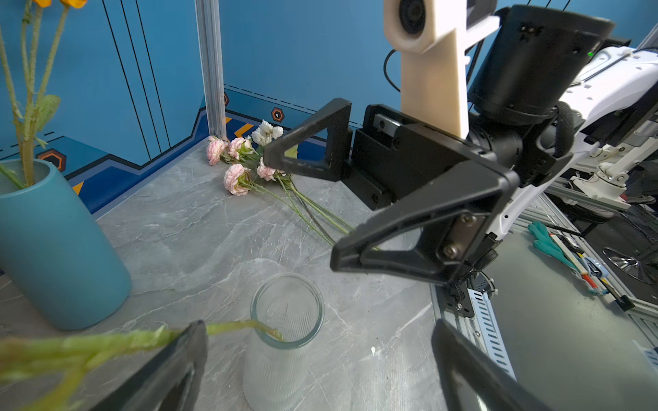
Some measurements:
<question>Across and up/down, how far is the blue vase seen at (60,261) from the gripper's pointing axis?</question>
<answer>30.0cm to the left and 9.2cm down</answer>
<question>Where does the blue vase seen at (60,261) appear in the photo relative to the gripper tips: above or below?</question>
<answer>above</answer>
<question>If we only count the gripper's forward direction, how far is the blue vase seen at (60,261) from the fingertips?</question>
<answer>approx. 15.2cm</answer>
